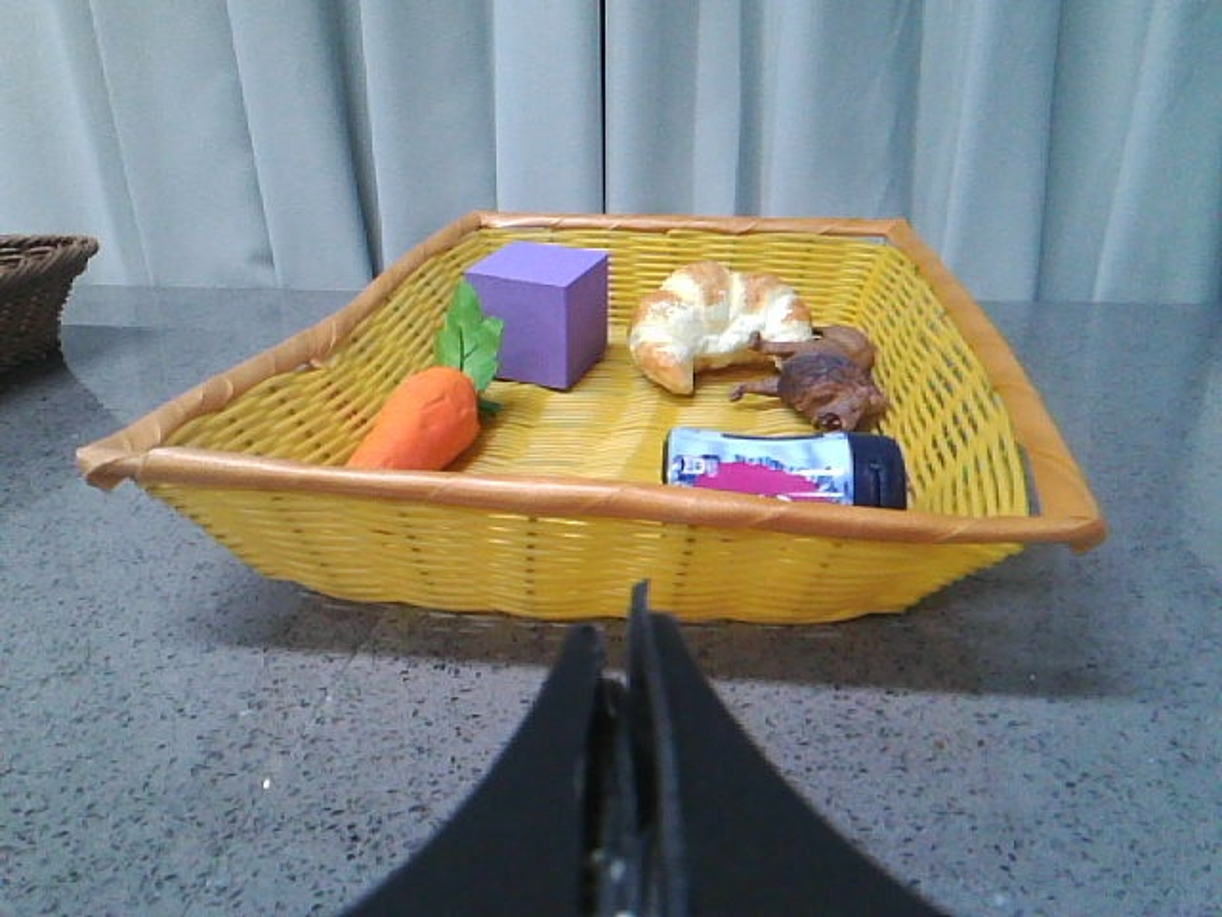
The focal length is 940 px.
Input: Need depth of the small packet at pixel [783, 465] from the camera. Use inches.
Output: Around 12.1 inches
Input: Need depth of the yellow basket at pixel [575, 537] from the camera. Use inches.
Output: Around 10.5 inches
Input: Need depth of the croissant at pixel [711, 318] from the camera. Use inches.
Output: Around 19.7 inches
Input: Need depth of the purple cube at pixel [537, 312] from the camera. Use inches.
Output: Around 19.3 inches
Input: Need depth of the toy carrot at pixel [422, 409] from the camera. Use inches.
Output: Around 15.7 inches
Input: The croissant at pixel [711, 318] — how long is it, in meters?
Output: Around 0.094 meters
